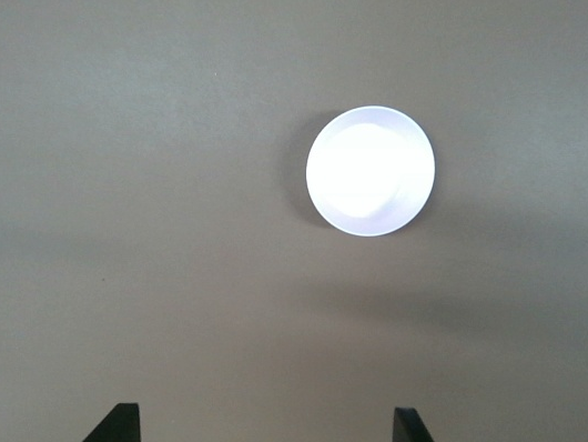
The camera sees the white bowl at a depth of 435 mm.
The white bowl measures 126 mm across.
